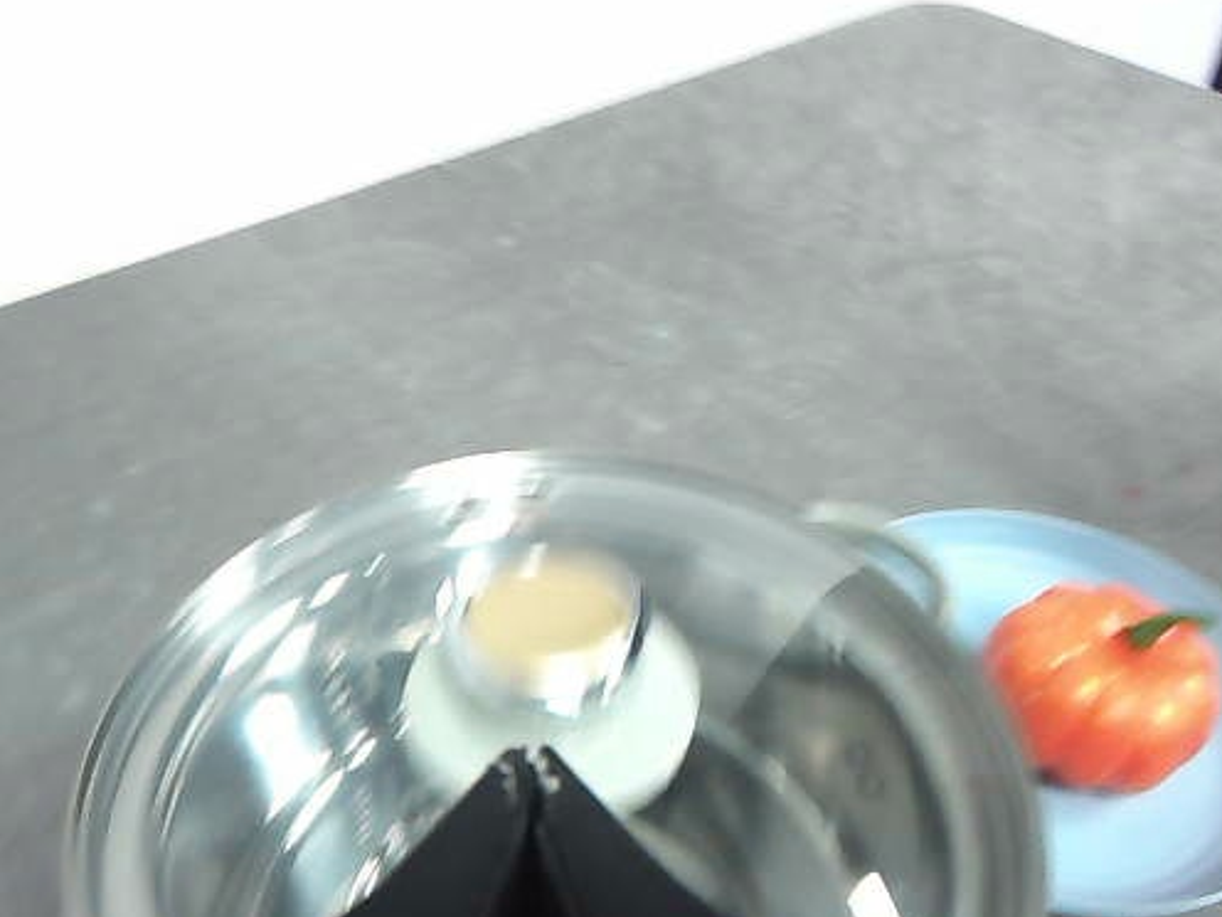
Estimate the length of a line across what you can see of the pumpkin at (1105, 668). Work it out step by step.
True size ≈ 7.9 cm
Opposite edges: (1064, 586), (1161, 780)
Size in pixels = √((1161 - 1064)² + (780 - 586)²) = 217 px
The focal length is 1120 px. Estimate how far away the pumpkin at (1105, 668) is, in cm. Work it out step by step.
Depth = focal length × true size / size in pixels = 1120 × 7.9 / 217 = 40.8 cm
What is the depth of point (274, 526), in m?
0.571
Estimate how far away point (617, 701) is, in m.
0.243
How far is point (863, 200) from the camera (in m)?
0.796
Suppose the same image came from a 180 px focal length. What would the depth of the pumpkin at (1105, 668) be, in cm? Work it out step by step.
Depth = focal length × true size / size in pixels = 180 × 7.9 / 217 = 6.6 cm
